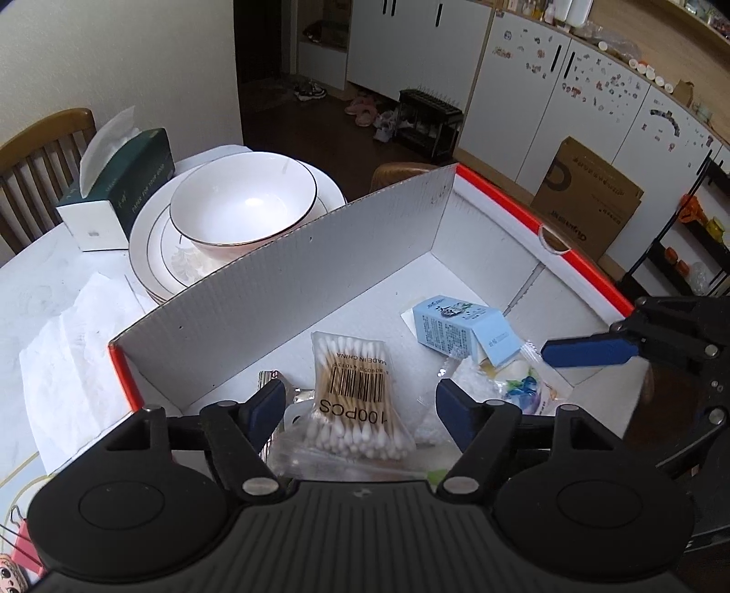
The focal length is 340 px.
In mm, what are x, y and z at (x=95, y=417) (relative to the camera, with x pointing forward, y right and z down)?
(208, -221, 94)

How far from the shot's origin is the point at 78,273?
0.29m

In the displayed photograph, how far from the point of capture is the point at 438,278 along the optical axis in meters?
0.33

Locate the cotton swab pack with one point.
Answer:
(358,395)

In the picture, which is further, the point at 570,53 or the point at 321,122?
the point at 321,122

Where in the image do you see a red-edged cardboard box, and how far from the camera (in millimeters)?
(283, 292), 224 millimeters

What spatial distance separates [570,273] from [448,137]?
6.194 feet

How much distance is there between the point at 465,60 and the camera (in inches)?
55.93

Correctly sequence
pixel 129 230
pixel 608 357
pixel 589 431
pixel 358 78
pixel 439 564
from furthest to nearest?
1. pixel 358 78
2. pixel 129 230
3. pixel 608 357
4. pixel 589 431
5. pixel 439 564

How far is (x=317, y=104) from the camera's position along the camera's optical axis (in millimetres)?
2217

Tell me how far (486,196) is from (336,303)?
15.2 centimetres

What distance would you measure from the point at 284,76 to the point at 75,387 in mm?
3054

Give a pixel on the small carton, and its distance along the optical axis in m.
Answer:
[452, 331], 0.235 m

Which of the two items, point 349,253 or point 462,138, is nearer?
point 349,253

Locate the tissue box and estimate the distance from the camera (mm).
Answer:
[132,178], 290 mm

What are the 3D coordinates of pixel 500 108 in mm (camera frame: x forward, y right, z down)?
(1463, 724, -1021)

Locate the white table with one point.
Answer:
(55, 274)

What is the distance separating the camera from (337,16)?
5.846ft

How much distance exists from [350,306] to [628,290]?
67.97 inches

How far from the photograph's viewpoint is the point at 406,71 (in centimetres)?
172.9

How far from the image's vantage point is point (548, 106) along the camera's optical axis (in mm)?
1264

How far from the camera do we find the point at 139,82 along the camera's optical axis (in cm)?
69.5
